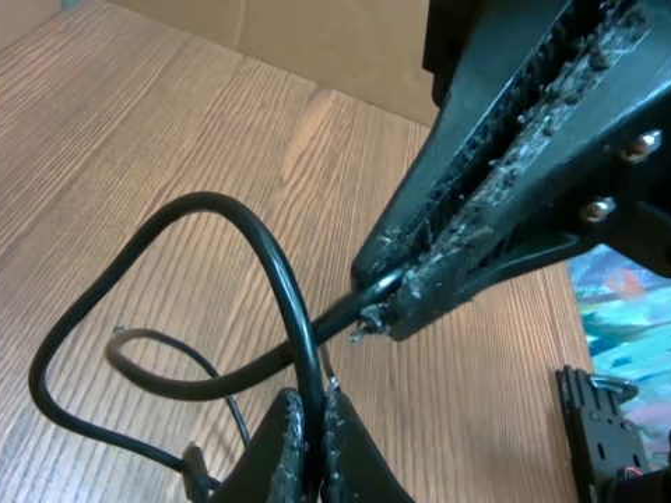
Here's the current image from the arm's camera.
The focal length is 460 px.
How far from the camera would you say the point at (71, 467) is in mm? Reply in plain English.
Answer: Roughly 314 millimetres from the viewpoint.
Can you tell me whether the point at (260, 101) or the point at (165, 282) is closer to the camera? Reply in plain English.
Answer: Looks like the point at (165, 282).
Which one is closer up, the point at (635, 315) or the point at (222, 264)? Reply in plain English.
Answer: The point at (222, 264) is closer to the camera.
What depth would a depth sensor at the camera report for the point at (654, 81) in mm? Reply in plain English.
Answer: The camera is 82 millimetres from the point at (654, 81).
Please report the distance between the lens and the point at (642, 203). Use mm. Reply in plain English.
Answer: 119 millimetres from the camera.
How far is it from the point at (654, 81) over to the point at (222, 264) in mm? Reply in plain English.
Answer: approx 420 millimetres
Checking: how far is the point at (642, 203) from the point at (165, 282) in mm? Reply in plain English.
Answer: About 393 millimetres apart.
